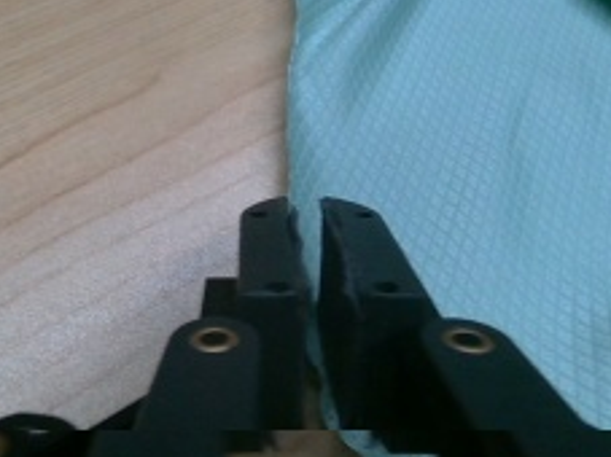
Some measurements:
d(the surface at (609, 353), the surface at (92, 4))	13.6 centimetres
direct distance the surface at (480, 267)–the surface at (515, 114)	4.4 centimetres
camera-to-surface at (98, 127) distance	12.5 centimetres
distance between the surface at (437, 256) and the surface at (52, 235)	7.3 centimetres
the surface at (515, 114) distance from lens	13.1 centimetres
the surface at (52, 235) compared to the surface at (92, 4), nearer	the surface at (52, 235)
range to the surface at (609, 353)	10.1 centimetres
